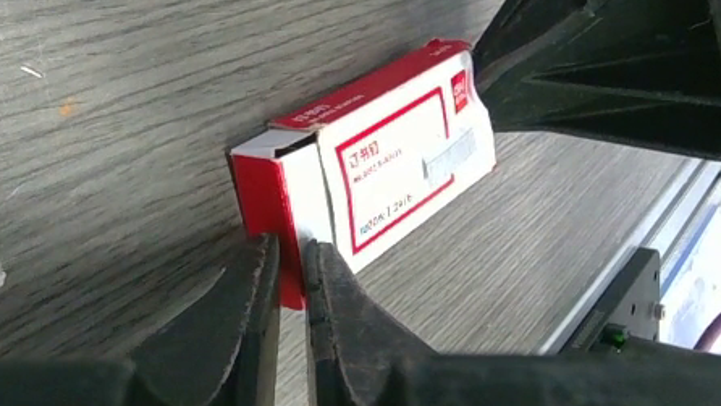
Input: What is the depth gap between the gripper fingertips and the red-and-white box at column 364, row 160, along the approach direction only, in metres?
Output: Approximately 0.02 metres.
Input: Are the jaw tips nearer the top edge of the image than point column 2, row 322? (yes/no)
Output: Yes.
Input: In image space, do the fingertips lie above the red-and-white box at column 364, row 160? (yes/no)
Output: No.
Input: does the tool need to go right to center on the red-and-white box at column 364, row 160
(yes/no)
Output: yes
